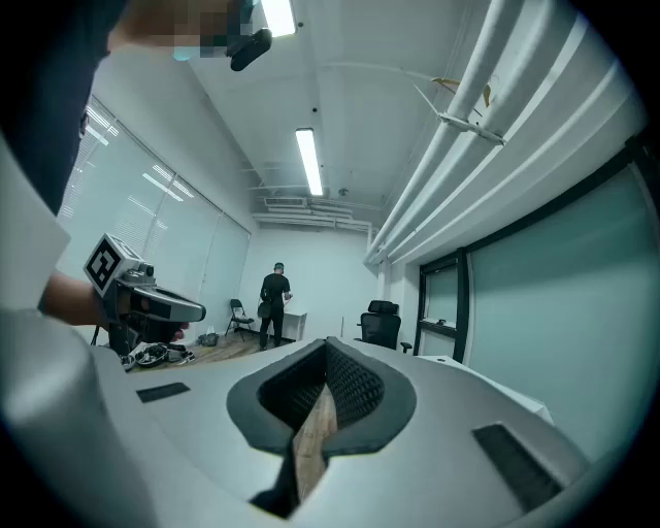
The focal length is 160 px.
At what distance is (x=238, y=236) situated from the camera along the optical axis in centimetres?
320.3

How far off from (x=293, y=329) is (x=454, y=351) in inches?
119.10

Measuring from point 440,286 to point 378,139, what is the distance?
2.27m

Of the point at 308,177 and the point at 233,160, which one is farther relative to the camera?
the point at 233,160

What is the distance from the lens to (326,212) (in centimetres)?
335.5

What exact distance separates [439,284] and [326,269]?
2351 mm

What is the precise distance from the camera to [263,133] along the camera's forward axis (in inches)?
77.67

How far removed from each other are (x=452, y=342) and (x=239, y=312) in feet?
12.70

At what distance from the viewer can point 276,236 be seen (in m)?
3.83

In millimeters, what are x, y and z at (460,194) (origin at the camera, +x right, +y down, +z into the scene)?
(1066, -537, 978)

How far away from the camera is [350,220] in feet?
10.92

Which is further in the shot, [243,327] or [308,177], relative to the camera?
[243,327]

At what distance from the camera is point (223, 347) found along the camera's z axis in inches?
87.42

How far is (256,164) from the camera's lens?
2.67 metres

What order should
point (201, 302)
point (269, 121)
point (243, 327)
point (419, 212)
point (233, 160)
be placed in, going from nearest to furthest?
point (419, 212)
point (269, 121)
point (201, 302)
point (233, 160)
point (243, 327)

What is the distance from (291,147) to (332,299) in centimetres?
310.4

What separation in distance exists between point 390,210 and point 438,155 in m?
2.42

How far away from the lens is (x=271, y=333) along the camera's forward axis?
3.30 meters

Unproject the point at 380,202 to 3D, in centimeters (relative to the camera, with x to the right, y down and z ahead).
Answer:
(117.4, -131.9, 331.4)

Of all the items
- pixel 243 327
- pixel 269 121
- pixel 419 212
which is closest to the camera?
pixel 419 212

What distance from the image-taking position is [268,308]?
102.95 inches

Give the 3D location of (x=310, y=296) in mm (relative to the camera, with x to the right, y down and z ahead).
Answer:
(-390, 809, 3480)

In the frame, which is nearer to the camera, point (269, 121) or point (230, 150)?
point (269, 121)
